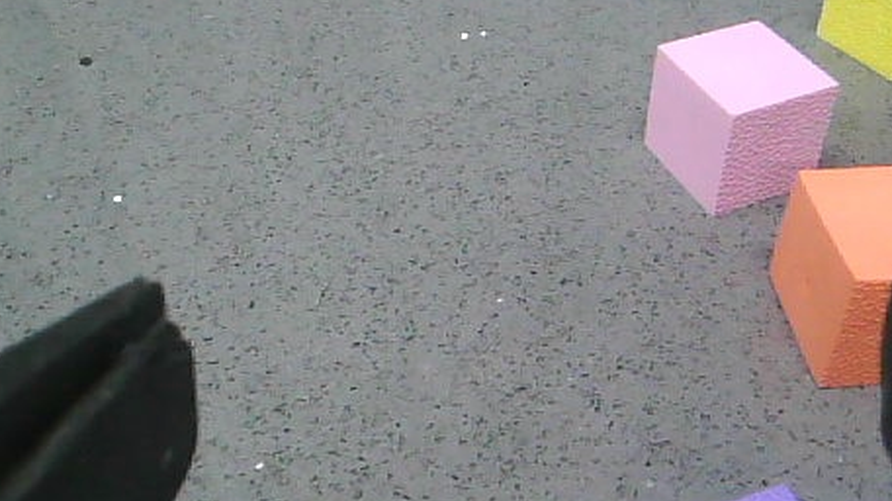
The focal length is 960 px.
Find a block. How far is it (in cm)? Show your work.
Pixel: (740, 112)
Edges: (671, 171), (793, 50)
Span in the image = √((793 − 671)² + (171 − 50)²) = 172 px
Real span ≈ 8.1 cm
Distance = focal length × real span / span in the image = 960 × 8.1 / 172 = 45.2 cm
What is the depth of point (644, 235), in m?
0.44
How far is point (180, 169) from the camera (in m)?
0.46
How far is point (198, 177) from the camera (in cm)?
45.2
